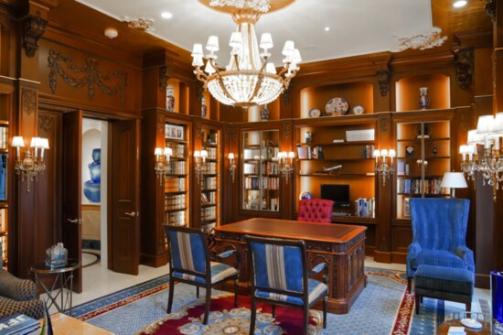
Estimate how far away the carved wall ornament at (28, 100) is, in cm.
403.5
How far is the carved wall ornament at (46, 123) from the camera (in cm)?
469.9
